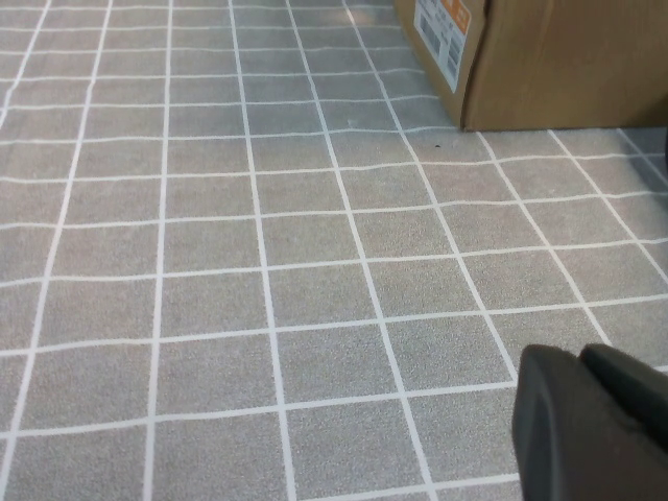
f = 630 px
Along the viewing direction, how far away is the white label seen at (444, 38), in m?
Around 0.414 meters.
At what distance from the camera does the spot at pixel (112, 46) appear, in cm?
Its depth is about 46.6 centimeters.
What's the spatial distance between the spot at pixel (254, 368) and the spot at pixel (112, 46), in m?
Looks like 0.315 meters.
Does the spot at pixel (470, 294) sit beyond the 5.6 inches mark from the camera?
Yes.
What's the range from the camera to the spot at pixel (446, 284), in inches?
11.9 inches.
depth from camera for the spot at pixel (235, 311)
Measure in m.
Approximately 0.283 meters.
